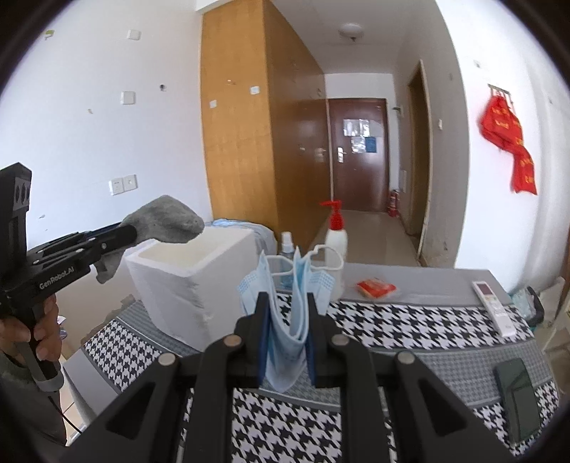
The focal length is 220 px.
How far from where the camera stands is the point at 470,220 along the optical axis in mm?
955

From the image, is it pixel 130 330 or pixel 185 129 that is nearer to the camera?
pixel 130 330

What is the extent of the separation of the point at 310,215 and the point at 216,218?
1088mm

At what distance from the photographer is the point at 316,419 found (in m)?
0.199

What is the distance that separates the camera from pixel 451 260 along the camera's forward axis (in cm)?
114.5

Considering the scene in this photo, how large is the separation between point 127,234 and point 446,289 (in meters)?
0.575

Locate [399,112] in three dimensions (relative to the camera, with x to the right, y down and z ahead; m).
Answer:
(1.781, -2.018, 2.602)

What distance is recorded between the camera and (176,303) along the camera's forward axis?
0.272 m

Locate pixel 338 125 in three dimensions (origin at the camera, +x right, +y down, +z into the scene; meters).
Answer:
(0.907, -1.980, 3.247)

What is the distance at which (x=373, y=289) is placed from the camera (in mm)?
408

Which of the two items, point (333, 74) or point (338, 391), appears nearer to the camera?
point (338, 391)

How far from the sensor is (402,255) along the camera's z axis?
2063 millimetres

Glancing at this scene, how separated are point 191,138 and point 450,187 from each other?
1890 mm

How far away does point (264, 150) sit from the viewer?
136.3 centimetres

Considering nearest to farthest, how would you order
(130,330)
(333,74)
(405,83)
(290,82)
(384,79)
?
(130,330) → (290,82) → (405,83) → (384,79) → (333,74)

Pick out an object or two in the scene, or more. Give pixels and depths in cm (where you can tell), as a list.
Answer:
- dark green case (518, 398)
- small spray bottle (286, 245): 44.9 cm
- red packet (375, 287): 40.9 cm
- houndstooth cloth (392, 320): 34.6 cm
- grey sock (167, 217): 19.9 cm
- white remote (493, 306)

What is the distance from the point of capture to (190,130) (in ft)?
4.372

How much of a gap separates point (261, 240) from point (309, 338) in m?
1.363
